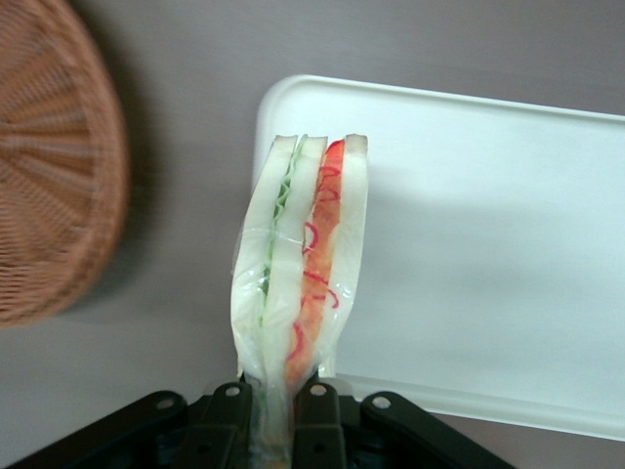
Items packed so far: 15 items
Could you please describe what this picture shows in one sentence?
A black gripper holds a plastic-wrapped sandwich over a grey surface, beside a white tray and a round woven basket.
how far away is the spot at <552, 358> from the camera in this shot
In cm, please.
32.5
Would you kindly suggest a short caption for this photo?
Gripper holding a wrapped sandwich
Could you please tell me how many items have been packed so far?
So far, 15 items have been packed.
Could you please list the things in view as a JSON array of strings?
["sandwich", "white tray", "woven basket", "black gripper"]
